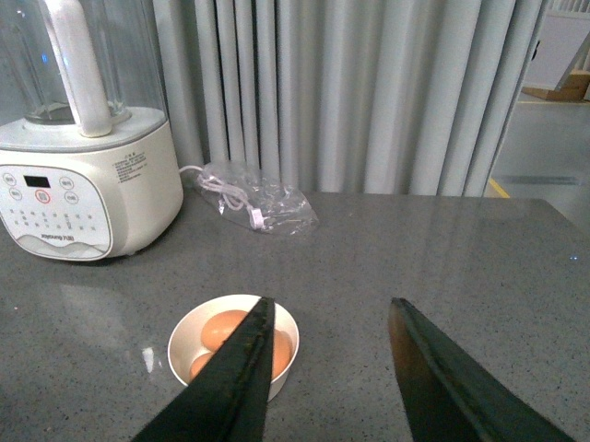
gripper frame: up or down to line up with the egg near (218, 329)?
down

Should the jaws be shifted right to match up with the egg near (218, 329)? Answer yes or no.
no

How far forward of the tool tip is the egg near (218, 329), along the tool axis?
18.6 cm

